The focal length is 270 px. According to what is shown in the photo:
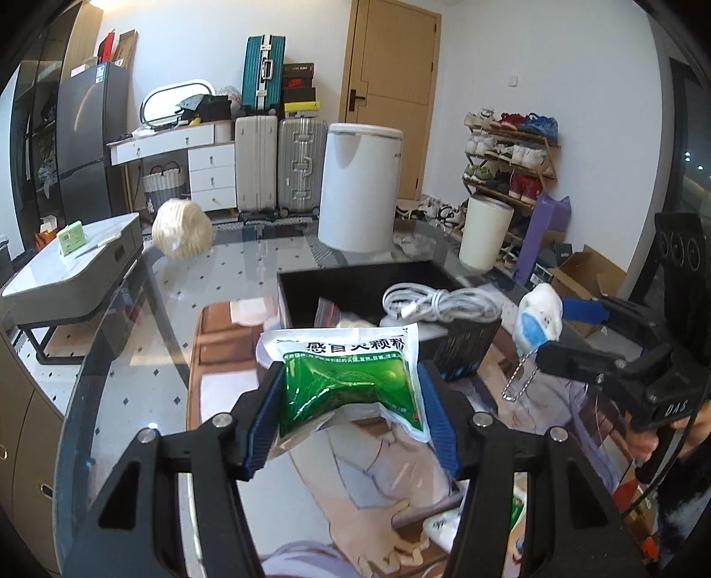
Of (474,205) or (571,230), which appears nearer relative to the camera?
(474,205)

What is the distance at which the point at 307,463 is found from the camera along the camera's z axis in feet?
0.56

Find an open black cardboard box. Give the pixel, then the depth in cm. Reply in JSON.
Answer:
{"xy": [462, 347], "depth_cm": 21.1}

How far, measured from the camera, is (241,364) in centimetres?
24.1

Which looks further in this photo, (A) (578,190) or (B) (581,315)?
(A) (578,190)

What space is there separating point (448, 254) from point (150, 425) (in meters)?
0.54

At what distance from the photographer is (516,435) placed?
2.62 inches

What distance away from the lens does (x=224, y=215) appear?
5.918 feet

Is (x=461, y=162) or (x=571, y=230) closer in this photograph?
(x=571, y=230)

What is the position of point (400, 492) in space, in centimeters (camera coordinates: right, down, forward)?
(3.3, 13.9, 15.5)

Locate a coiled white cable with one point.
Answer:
(438, 304)

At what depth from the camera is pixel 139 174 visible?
1.52 metres

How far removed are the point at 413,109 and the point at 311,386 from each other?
2782 millimetres

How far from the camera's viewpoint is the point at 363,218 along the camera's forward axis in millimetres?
455

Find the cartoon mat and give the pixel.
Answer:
(231, 396)

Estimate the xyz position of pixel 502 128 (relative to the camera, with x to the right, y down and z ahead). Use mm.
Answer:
(917, -1033, 1270)

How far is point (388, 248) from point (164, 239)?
1.314ft

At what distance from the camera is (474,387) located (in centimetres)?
24.3

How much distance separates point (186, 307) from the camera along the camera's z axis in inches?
11.95

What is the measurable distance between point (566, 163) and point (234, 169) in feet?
7.11
